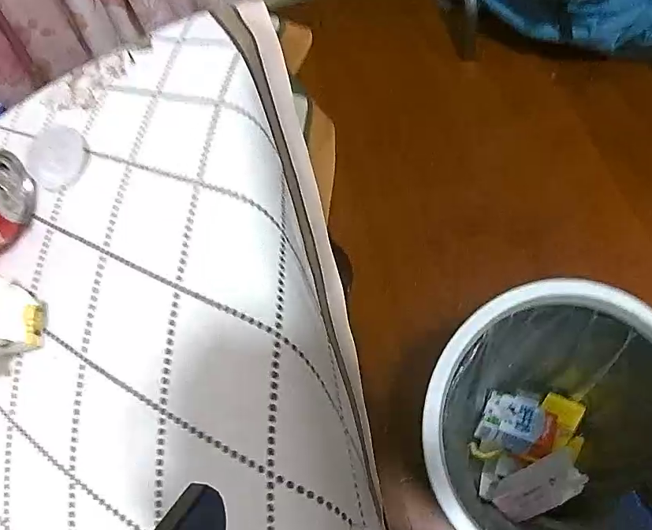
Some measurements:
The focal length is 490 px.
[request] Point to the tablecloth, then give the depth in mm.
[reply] (162, 326), 234 millimetres
